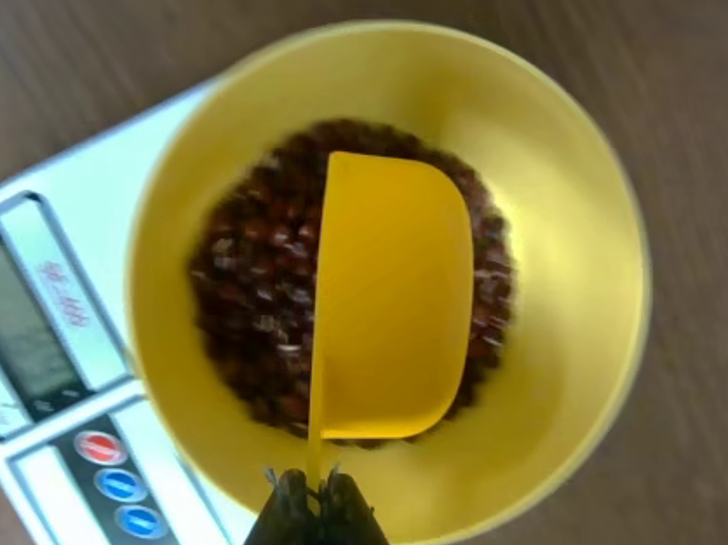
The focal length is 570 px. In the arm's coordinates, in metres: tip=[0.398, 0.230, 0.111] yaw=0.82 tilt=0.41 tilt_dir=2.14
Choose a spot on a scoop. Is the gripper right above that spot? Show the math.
Scoop: at (392, 310)
Where the gripper would land: (300, 408)
Offset right in the image ~ 0.012 m
Offset up in the image ~ 0.032 m
Image right, in the arm's axes = (cos(yaw), sin(yaw)) = (cos(0.82), sin(0.82)) = (0.682, 0.731)
Image up, in the arm's axes = (-sin(yaw), cos(yaw)) = (-0.731, 0.682)
Move = offset right * image right + offset up * image up = 0.012 * (0.682, 0.731) + 0.032 * (-0.731, 0.682) = (-0.015, 0.031) m
Target = tip + move = (0.398, 0.230) + (-0.015, 0.031) = (0.383, 0.261) m
Length of the move = sqrt((-0.015)**2 + 0.031**2) = 0.034 m
Lined up (within 0.02 m)? 0.034 >= 0.02, so no
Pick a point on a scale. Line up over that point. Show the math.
Scale: at (2, 277)
Where the gripper would land: (300, 408)
Offset right in the image ~ -0.096 m
Offset up in the image ~ 0.035 m
Image right, in the arm's axes = (cos(yaw), sin(yaw)) = (cos(0.82), sin(0.82)) = (0.682, 0.731)
Image up, in the arm's axes = (-sin(yaw), cos(yaw)) = (-0.731, 0.682)
Move = offset right * image right + offset up * image up = -0.096 * (0.682, 0.731) + 0.035 * (-0.731, 0.682) = (-0.091, -0.046) m
Target = tip + move = (0.398, 0.230) + (-0.091, -0.046) = (0.307, 0.184) m
Length of the move = sqrt((-0.091)**2 + (-0.046)**2) = 0.102 m
Lined up before moving (within 0.02 m)? 0.102 >= 0.02, so no
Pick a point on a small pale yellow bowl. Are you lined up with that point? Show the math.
Small pale yellow bowl: at (408, 75)
Where the gripper would land: (300, 408)
Offset right in the image ~ 0.025 m
Offset up in the image ~ 0.088 m
Image right, in the arm's axes = (cos(yaw), sin(yaw)) = (cos(0.82), sin(0.82)) = (0.682, 0.731)
Image up, in the arm's axes = (-sin(yaw), cos(yaw)) = (-0.731, 0.682)
Move = offset right * image right + offset up * image up = 0.025 * (0.682, 0.731) + 0.088 * (-0.731, 0.682) = (-0.047, 0.078) m
Target = tip + move = (0.398, 0.230) + (-0.047, 0.078) = (0.351, 0.308) m
Length of the move = sqrt((-0.047)**2 + 0.078**2) = 0.091 m
Lined up (within 0.02 m)? 0.091 >= 0.02, so no
